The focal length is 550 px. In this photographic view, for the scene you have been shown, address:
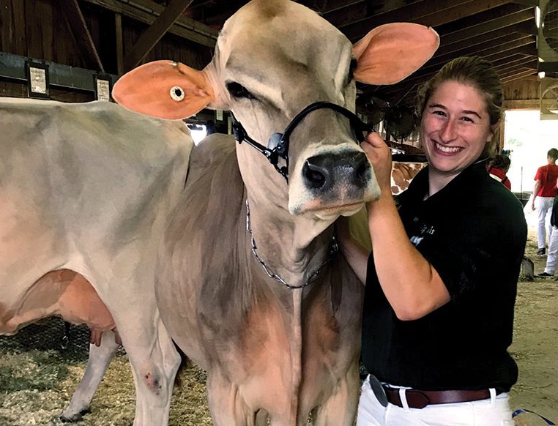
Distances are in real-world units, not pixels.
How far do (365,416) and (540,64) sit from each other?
473cm

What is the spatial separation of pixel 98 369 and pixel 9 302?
1009mm

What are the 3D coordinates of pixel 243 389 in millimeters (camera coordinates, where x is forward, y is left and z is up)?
(1729, 112, -557)

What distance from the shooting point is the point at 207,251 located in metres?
1.86

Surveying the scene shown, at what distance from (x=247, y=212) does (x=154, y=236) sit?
807mm

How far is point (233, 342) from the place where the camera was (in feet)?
5.56

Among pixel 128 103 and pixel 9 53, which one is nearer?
pixel 128 103

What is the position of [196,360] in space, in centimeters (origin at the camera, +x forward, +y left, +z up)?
(208, 31, -56)

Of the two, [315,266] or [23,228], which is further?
[23,228]

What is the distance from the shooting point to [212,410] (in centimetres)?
178

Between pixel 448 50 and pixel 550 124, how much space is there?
32.0 feet

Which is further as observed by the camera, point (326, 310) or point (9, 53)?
point (9, 53)

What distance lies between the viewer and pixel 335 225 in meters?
1.68

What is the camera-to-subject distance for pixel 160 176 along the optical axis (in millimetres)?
2399

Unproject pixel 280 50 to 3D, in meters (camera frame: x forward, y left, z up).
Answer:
(1.36, 0.00, 0.41)

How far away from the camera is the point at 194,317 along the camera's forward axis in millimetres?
1936

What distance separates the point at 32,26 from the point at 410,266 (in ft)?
14.1

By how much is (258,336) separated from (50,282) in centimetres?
116

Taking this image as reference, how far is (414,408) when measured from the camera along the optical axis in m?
1.36

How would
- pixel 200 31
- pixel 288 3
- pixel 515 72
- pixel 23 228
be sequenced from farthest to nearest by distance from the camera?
pixel 515 72, pixel 200 31, pixel 23 228, pixel 288 3

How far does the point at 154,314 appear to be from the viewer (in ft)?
7.77

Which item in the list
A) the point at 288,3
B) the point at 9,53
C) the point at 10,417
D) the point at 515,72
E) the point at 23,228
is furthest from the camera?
the point at 515,72

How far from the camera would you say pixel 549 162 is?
8.20 m
